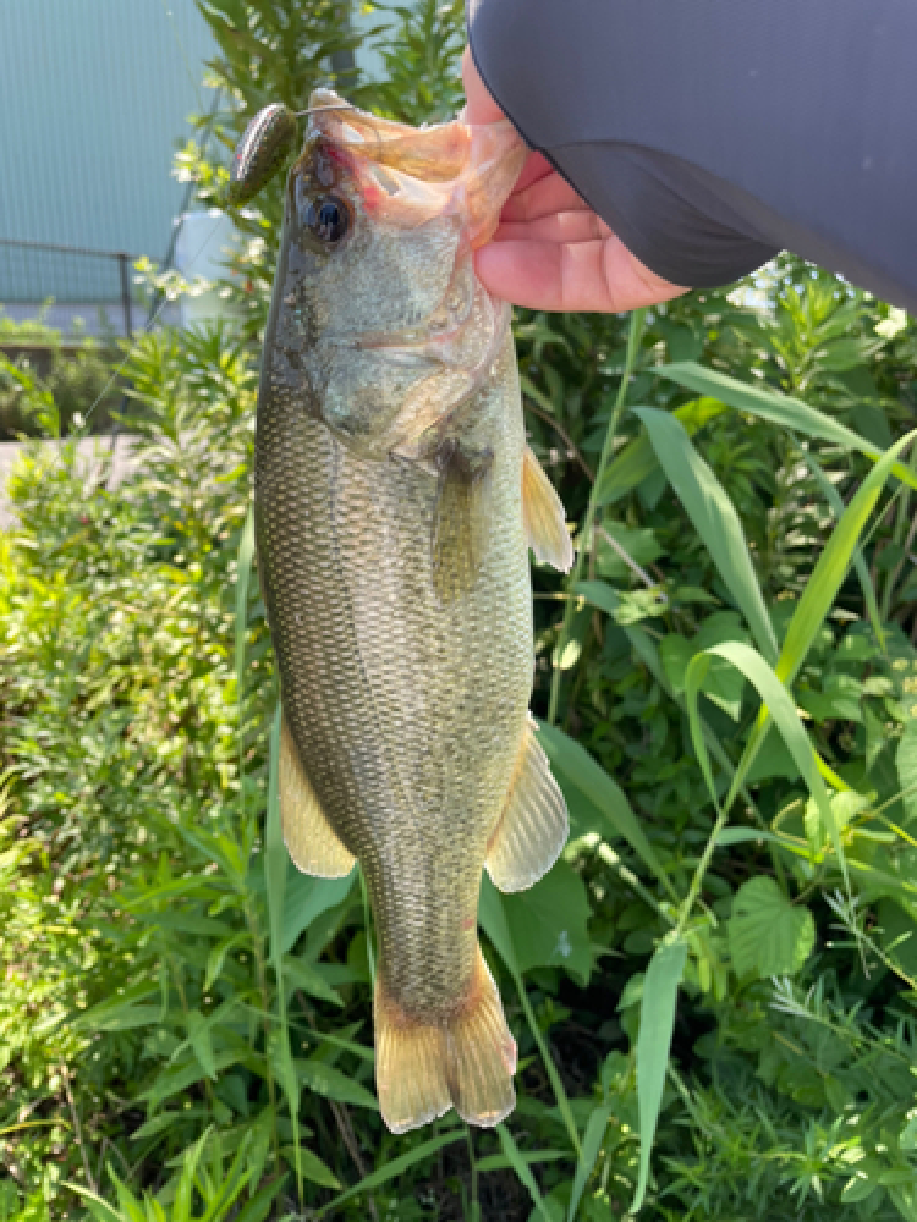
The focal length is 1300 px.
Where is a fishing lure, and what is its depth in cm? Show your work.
Pixel: (265, 150)
Endpoints: (228, 204), (326, 106)
Apparent span = sqrt((326 - 228)**2 + (204 - 106)**2) = 139 px
Real span ~ 4.3 cm
Distance = focal length * real span / apparent span = 1300 * 4.3 / 139 = 40.2 cm
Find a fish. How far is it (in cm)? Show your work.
Pixel: (409, 575)
Endpoints: (380, 120), (438, 1110)
Apparent span = sqrt((438 - 380)**2 + (1110 - 120)**2) = 992 px
Real span ~ 33.9 cm
Distance = focal length * real span / apparent span = 1300 * 33.9 / 992 = 44.4 cm
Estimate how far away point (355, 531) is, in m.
0.44
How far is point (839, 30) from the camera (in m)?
0.31
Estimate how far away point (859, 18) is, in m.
0.31
